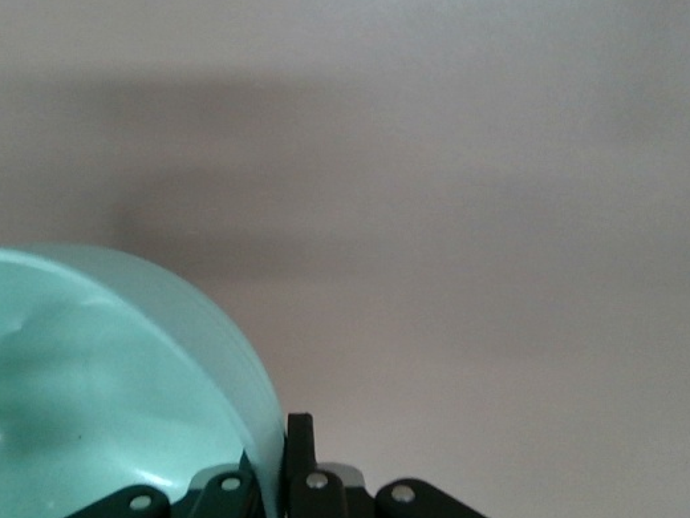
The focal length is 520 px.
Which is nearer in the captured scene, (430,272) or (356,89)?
(356,89)

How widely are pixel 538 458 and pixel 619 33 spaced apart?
0.31 m

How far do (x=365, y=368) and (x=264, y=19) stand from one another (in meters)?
0.24

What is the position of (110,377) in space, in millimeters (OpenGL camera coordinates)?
(-90, -46, -192)

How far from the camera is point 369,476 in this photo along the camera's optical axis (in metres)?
0.41

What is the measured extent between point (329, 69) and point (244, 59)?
50 mm

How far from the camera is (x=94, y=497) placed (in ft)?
0.61

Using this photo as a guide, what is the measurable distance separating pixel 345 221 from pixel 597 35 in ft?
0.59

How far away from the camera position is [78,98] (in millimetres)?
298

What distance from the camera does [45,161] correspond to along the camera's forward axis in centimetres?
31.1

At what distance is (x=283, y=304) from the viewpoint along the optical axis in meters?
0.35

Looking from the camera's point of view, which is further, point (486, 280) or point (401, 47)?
point (486, 280)

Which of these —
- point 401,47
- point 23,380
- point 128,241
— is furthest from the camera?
point 128,241

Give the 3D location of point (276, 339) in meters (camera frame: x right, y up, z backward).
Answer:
(-0.049, -0.057, -0.362)

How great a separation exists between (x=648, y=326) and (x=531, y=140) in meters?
0.16

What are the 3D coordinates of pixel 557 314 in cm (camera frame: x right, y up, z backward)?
(14.7, -3.8, -36.4)

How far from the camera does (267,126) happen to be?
309mm

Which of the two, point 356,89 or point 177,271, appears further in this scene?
point 177,271

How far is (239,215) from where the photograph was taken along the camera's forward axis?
1.080 feet

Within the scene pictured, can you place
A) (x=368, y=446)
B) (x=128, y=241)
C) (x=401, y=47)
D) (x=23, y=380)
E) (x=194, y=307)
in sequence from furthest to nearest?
1. (x=368, y=446)
2. (x=128, y=241)
3. (x=401, y=47)
4. (x=23, y=380)
5. (x=194, y=307)

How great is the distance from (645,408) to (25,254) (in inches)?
16.68

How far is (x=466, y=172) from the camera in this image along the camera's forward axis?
32.5cm

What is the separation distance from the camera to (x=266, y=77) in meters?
0.30
